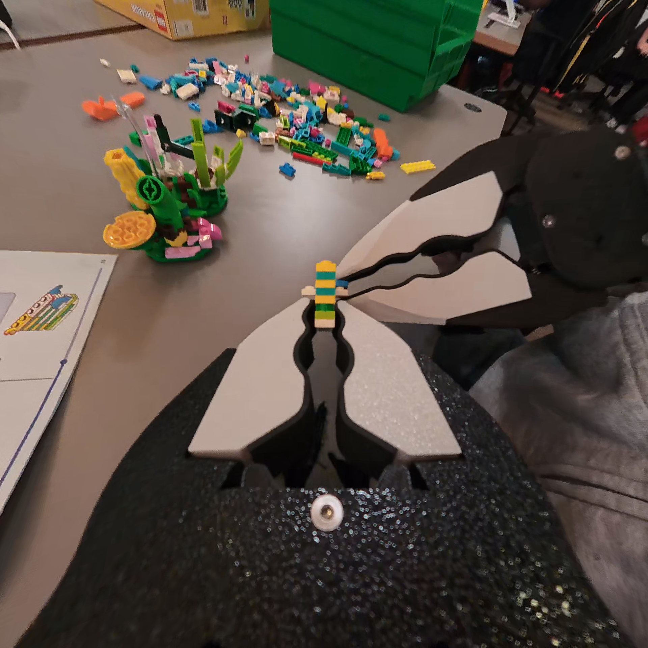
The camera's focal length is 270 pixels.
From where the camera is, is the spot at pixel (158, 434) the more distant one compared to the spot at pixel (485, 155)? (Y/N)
N.

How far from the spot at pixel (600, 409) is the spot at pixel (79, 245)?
distance from the spot at pixel (79, 245) to the spot at pixel (600, 409) is roughly 353 mm

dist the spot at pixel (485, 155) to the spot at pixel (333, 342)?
The segment joining the spot at pixel (485, 155) and the spot at pixel (333, 342) has a length of 134 mm.

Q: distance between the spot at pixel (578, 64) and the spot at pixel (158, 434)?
Straight-line distance, the spot at pixel (578, 64) to the spot at pixel (158, 434): 3521 mm.

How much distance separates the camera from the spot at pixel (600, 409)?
By my estimate, the spot at pixel (600, 409) is 154 mm from the camera.

